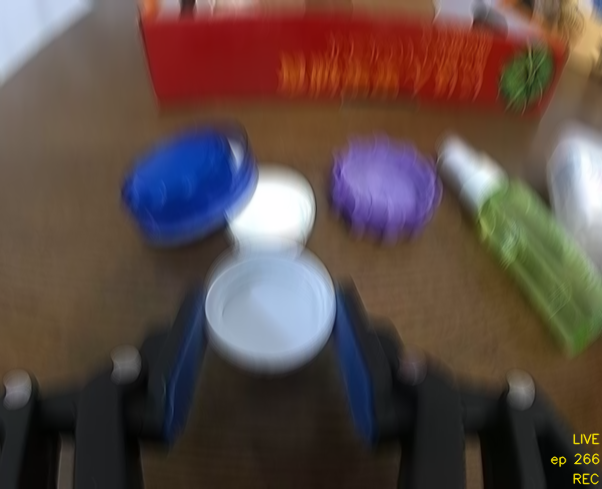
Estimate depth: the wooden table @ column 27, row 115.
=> The wooden table @ column 27, row 115 sits about 23.0 centimeters away.
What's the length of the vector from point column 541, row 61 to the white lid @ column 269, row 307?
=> That's roughly 27.9 centimeters.
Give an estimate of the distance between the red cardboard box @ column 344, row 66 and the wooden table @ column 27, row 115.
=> About 25.0 centimeters, straight-line.
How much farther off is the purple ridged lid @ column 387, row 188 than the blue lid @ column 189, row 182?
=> 3.0 centimeters, approximately.
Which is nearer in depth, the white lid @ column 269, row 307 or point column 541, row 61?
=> The nearer one is the white lid @ column 269, row 307.
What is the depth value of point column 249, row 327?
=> Close to 10.9 centimeters.
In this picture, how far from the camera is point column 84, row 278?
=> Point column 84, row 278 sits about 15.3 centimeters away.
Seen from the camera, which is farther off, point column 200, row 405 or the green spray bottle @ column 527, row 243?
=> My answer is the green spray bottle @ column 527, row 243.
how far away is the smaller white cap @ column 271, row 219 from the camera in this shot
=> The smaller white cap @ column 271, row 219 sits about 16.2 centimeters away.
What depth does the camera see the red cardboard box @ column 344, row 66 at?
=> It's 22.5 centimeters away.
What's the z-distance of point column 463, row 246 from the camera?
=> I'd estimate 17.9 centimeters.
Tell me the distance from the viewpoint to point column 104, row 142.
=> 21.2 centimeters, roughly.
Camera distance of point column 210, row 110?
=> 23.7 centimeters.
